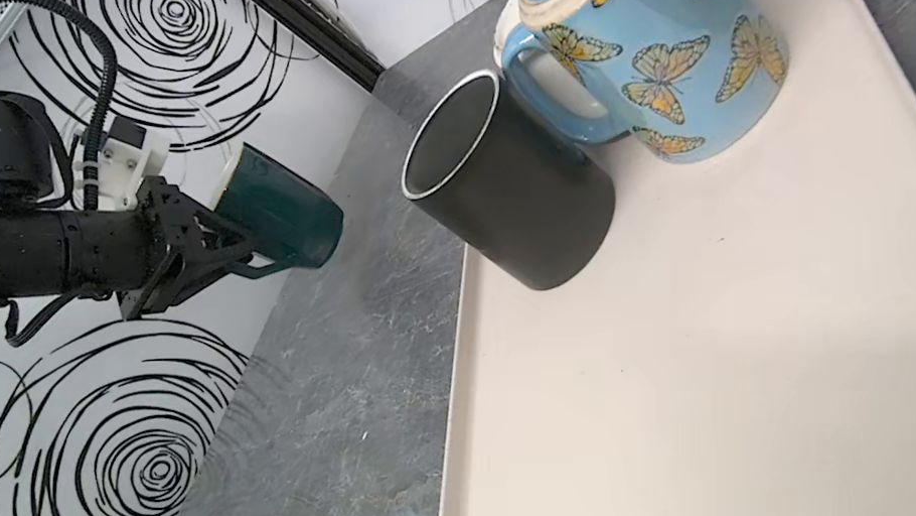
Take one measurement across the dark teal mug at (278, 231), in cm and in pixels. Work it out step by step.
Real size ≈ 10.9 cm
Endpoints: (217, 194), (327, 261)
Size in the image = √((327 − 217)² + (261 − 194)²) = 129 px
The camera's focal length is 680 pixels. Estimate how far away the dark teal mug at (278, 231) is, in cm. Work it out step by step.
Distance = focal length × real size / size in the image = 680 × 10.9 / 129 = 57.5 cm
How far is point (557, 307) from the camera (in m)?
0.385
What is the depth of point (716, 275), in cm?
30.7
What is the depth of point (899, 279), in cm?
24.2
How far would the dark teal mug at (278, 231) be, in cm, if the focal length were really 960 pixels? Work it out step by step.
Distance = focal length × real size / size in the image = 960 × 10.9 / 129 = 81.1 cm
